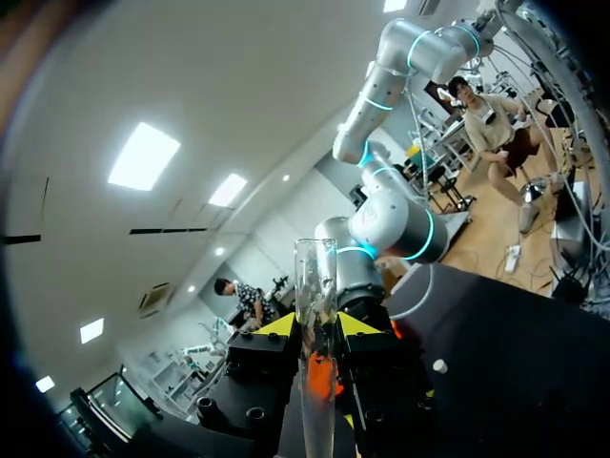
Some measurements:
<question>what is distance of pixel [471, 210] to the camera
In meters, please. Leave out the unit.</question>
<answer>1.932</answer>
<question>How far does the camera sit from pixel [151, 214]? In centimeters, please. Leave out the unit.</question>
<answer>176.8</answer>
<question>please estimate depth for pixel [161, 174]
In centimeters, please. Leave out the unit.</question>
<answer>154.2</answer>
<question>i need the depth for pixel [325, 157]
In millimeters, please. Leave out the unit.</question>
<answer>5266</answer>
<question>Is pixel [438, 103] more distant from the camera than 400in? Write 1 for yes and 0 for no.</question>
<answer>0</answer>
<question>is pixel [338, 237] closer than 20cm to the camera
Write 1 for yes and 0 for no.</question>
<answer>0</answer>
